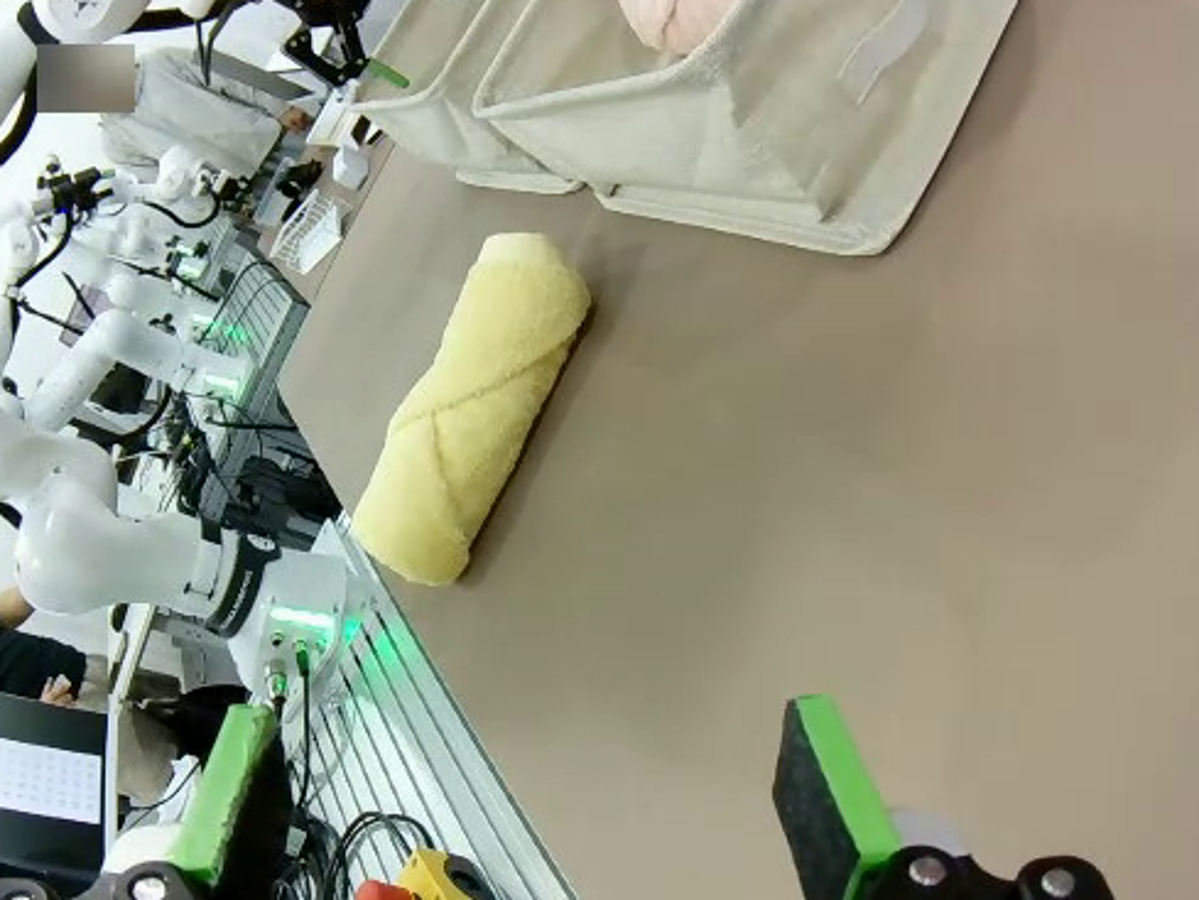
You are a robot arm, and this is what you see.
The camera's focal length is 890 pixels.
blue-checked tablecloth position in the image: no blue-checked tablecloth in view
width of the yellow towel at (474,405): 7.8 cm
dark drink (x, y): can't see any dark drink
